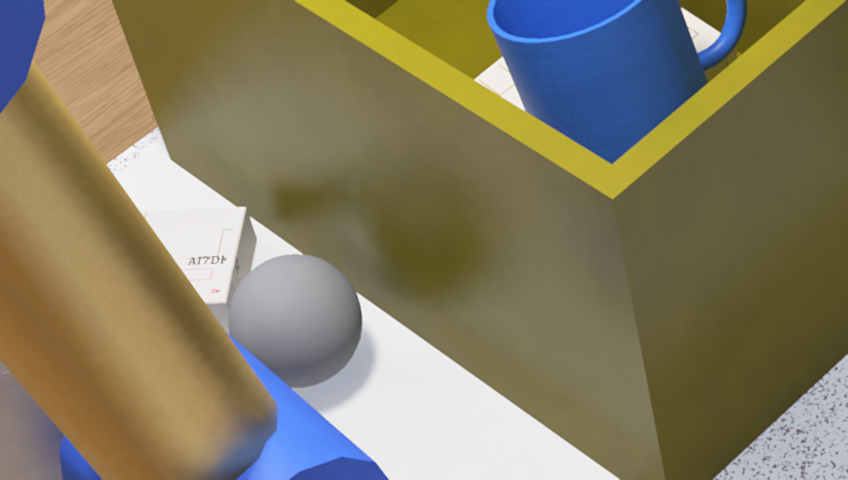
Tell me the distance from the camera to the ball at <297, 318>. [m] Reply in plain English.
Maybe 1.24 metres.

What's the distance from my viewpoint to the spot at <774, 245> in m? Reply in plain English.
Approximately 1.14 metres.

how far apart the ball at <297, 318> and the spot at <774, 245>
[m] Reply in plain English.
roughly 0.24 metres

Checking: how far is the spot at <696, 347> from my camera right now in m? Reply in plain English.
Somewhere near 1.13 metres.

Compared with the spot at <270, 233>, is the spot at <74, 365> closer to the camera?
Yes

Looking at this photo, what's the depth of the spot at <533, 407> in m? Reply in plain English.
It's roughly 1.24 metres from the lens.

